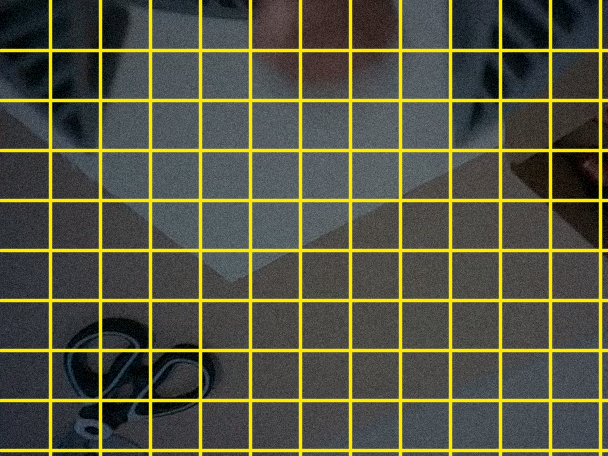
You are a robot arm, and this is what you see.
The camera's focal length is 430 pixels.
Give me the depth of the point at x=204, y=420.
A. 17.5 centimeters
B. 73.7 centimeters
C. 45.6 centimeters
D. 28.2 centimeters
D
